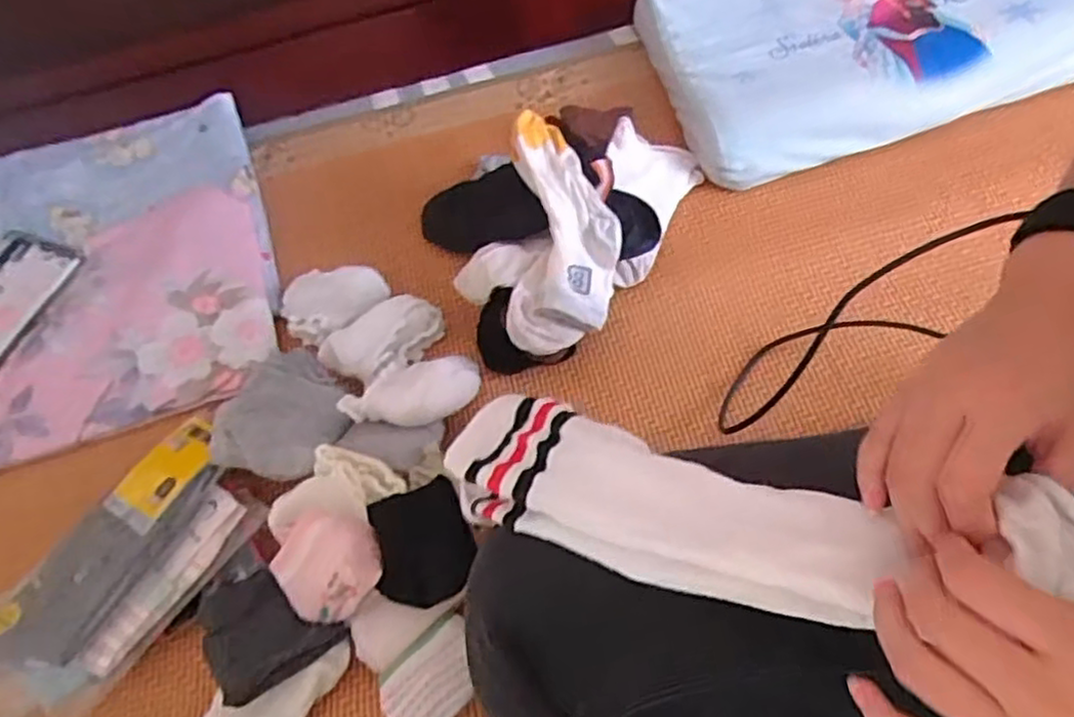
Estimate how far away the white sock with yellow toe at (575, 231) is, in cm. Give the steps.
Edge pixels: (540, 115), (530, 354)
Physical span ≈ 19.9 cm
Span in the image = √((540 - 530)² + (354 - 115)²) = 239 px
Focal length ≈ 710 px
Depth = focal length × physical span / span in the image = 710 × 19.9 / 239 = 59.1 cm
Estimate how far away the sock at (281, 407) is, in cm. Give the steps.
Edge pixels: (316, 358), (218, 465)
Physical span ≈ 11.2 cm
Span in the image = √((316 - 218)² + (465 - 358)²) = 145 px
Depth = focal length × physical span / span in the image = 710 × 11.2 / 145 = 54.8 cm
